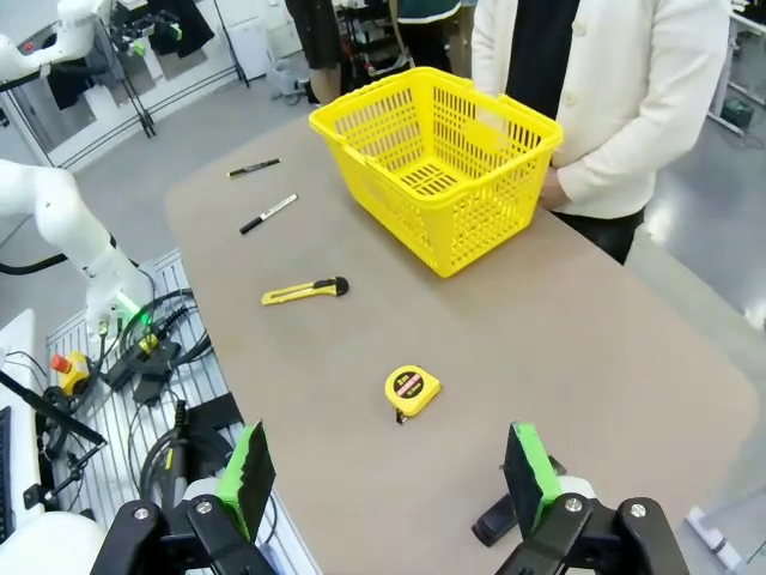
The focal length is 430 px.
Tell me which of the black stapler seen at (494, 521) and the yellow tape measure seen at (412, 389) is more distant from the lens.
yellow tape measure
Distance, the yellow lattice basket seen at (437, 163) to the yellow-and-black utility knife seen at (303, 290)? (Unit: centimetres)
38
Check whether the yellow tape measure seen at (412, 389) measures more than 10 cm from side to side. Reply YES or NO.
NO
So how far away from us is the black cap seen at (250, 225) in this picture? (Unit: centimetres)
83
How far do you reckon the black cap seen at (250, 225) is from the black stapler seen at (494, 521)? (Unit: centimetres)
68
